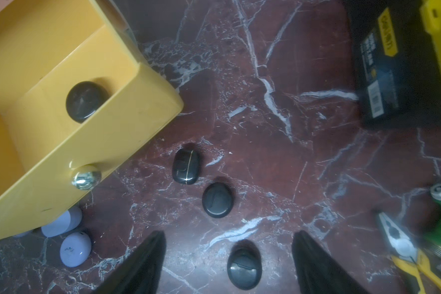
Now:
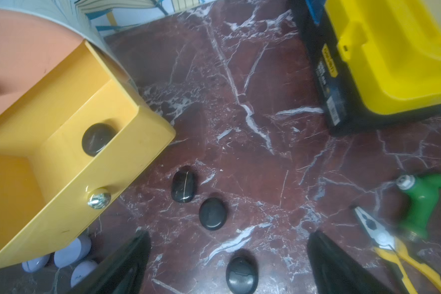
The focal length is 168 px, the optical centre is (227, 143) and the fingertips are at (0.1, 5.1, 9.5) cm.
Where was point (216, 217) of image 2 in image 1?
[221, 204]
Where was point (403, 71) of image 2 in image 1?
out of view
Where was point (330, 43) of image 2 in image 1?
[401, 6]
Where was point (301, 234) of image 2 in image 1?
[312, 232]
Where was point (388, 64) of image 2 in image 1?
out of view
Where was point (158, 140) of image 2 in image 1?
[161, 111]
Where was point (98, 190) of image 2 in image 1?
[85, 168]
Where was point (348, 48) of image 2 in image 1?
[439, 14]
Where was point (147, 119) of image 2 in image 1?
[149, 84]
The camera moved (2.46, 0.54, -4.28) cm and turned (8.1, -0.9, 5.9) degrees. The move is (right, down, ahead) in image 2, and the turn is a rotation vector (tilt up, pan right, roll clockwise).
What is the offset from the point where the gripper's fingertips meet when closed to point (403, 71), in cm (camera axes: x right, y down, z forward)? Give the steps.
In image 1: out of view, so can't triangulate
Estimated depth ≈ 14.0 cm
Right of the camera ≈ 14.7 cm
Down from the camera ≈ -5.6 cm
From the fingertips = (right, down, depth) − fingertips = (14.7, -5.6, 14.0) − (0.1, 5.1, 9.5) = (14.6, -10.7, 4.5) cm
Would the fingertips close on that exact spot? no
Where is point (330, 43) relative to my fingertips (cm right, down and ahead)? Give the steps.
In image 1: (401, 6)
Lens distortion: small
Without the rotation = (401, 6) rotated by (-8.1, 0.9, -5.9) degrees = (376, 25)
Parallax in x = 376 − 330 = 46 px
Pixels from centre = 376 − 227 = 149 px
Depth = (focal length × move right − pixels from centre × move ahead) ÷ parallax = (168 × 2.46 − 149 × (-4.28)) ÷ 46 = (413.28 − (-637.72)) ÷ 46 = 1051 ÷ 46 = 22.8 cm
Right of the camera ≈ 14.0 cm
Down from the camera ≈ -12.7 cm
From the fingertips = (right, down, depth) − fingertips = (14.0, -12.7, 22.8) − (0.1, 5.1, 9.5) = (13.9, -17.8, 13.3) cm
Would the fingertips close on that exact spot? no
